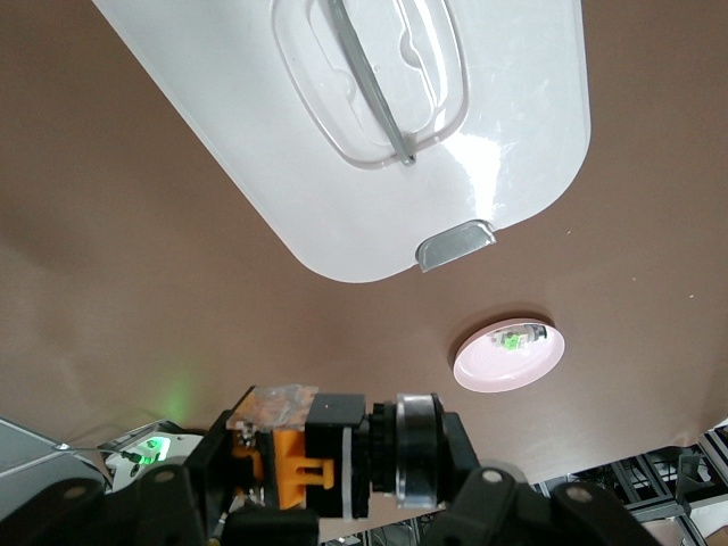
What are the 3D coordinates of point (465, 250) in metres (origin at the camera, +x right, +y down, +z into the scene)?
(0.078, -0.022, 0.351)

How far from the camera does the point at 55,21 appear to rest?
1.141 ft

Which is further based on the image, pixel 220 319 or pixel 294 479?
pixel 220 319

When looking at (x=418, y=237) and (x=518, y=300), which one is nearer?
(x=418, y=237)

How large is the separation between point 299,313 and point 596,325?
47.6 centimetres

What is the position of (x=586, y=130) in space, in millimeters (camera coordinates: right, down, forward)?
(150, -101, 299)

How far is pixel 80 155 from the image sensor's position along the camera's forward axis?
0.421 meters

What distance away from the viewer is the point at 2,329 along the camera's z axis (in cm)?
56.0

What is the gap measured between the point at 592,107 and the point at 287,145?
0.341 meters

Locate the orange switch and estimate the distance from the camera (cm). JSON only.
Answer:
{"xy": [307, 466], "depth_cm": 12.6}

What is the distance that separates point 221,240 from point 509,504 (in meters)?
0.462

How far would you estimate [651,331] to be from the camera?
738mm

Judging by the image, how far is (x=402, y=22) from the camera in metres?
0.243

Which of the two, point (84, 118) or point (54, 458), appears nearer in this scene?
point (84, 118)

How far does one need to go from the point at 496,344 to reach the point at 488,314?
63 millimetres

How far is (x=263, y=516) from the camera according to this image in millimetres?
113

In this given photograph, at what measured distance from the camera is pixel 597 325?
0.709 m

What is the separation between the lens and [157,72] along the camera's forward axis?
245 mm
